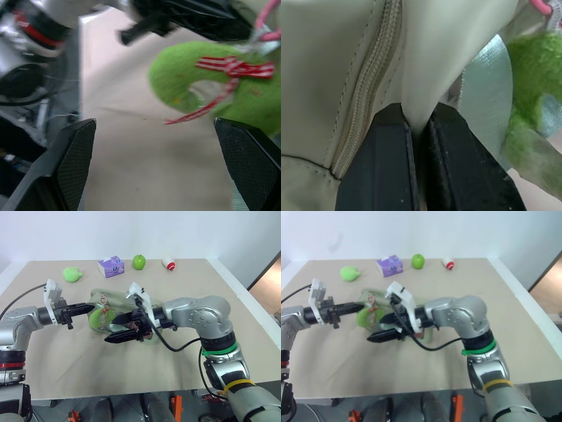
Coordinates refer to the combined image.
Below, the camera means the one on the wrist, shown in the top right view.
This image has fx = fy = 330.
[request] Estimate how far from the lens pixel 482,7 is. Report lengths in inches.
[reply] Roughly 3.6 inches.
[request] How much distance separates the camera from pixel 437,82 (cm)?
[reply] Its depth is about 8.3 centimetres.
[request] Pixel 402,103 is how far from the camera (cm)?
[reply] About 8.9 centimetres.
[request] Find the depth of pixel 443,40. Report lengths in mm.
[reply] 84 millimetres, roughly.
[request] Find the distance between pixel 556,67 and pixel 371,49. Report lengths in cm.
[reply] I get 6.1 centimetres.
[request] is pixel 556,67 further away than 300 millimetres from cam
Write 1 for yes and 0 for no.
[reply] 0
